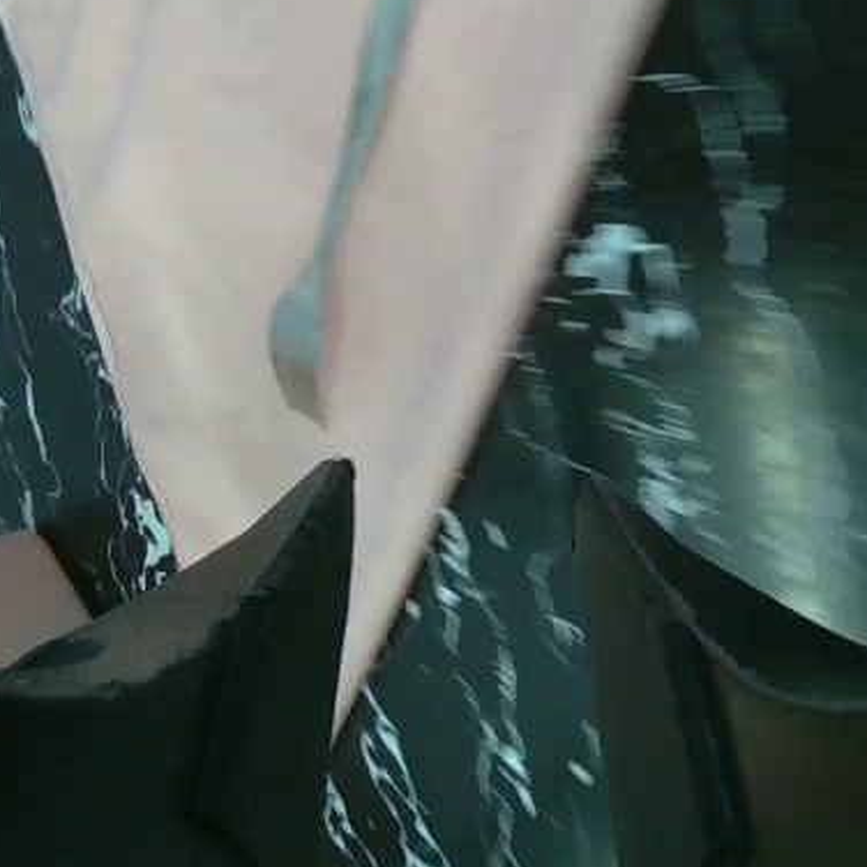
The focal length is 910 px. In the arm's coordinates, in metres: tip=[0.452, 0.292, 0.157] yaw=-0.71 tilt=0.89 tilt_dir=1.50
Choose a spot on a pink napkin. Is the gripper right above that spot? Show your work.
Pink napkin: at (181, 5)
Spot straight below the gripper: (760, 362)
Offset right in the image ≈ -0.246 m
Offset up in the image ≈ 0.128 m
Image right, in the arm's axes = (cos(yaw), sin(yaw)) = (cos(-0.71), sin(-0.71)) = (0.758, -0.652)
Image up, in the arm's axes = (-sin(yaw), cos(yaw)) = (0.652, 0.758)
Move = offset right × image right + offset up × image up = -0.246 × (0.758, -0.652) + 0.128 × (0.652, 0.758) = (-0.103, 0.257) m
Target = tip + move = (0.452, 0.292) + (-0.103, 0.257) = (0.349, 0.549) m
Distance to move = √((-0.103)² + 0.257²) = 0.277 m
Lined up (within 0.02 m)? 0.277 ≥ 0.02, so no
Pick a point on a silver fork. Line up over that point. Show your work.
Silver fork: at (293, 333)
Spot straight below the gripper: (760, 362)
Offset right in the image ≈ -0.193 m
Offset up in the image ≈ -0.006 m (as if seen from straight overhead; perspective puts the point's pixel above the landing spot)
Image right, in the arm's axes = (cos(yaw), sin(yaw)) = (cos(-0.71), sin(-0.71)) = (0.758, -0.652)
Image up, in the arm's axes = (-sin(yaw), cos(yaw)) = (0.652, 0.758)
Move = offset right × image right + offset up × image up = -0.193 × (0.758, -0.652) + (-0.006) × (0.652, 0.758) = (-0.150, 0.121) m
Target = tip + move = (0.452, 0.292) + (-0.150, 0.121) = (0.302, 0.413) m
Distance to move = √((-0.150)² + 0.121²) = 0.193 m
Already lined up (within 0.02 m)? 0.193 ≥ 0.02, so no
